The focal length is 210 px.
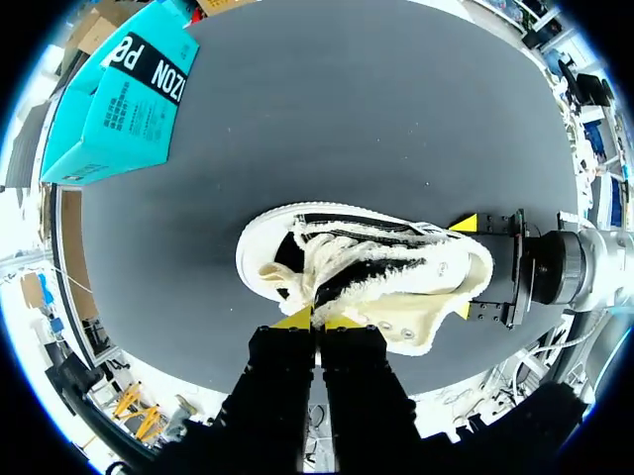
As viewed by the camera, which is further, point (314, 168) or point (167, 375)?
point (167, 375)

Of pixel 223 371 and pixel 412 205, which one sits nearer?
pixel 412 205

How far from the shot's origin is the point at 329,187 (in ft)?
0.70

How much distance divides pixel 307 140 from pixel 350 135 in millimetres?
46

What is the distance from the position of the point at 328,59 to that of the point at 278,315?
1.056 ft

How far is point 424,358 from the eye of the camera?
0.22 metres

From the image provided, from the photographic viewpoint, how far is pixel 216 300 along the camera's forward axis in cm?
23.0

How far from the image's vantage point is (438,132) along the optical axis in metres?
0.20

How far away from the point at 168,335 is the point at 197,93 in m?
0.37

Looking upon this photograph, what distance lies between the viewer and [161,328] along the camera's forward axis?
9.52 inches

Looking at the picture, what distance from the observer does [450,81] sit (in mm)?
190

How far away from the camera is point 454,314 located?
0.711 feet

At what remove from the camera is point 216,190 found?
0.22m

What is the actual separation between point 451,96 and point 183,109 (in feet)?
1.21

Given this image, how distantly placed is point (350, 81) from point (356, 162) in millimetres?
107

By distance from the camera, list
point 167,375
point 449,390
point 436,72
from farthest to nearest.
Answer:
point 167,375 > point 449,390 > point 436,72

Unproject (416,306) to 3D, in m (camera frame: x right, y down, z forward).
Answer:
(0.090, 0.068, 0.171)

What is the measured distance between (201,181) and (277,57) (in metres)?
0.19

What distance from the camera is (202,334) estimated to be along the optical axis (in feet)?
0.78

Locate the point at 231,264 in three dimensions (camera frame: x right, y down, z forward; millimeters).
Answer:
(-101, 37, 225)

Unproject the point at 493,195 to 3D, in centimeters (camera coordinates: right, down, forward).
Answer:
(23.0, -4.9, 20.1)

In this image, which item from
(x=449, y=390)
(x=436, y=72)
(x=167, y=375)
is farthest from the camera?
(x=167, y=375)

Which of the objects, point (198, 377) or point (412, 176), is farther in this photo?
point (198, 377)
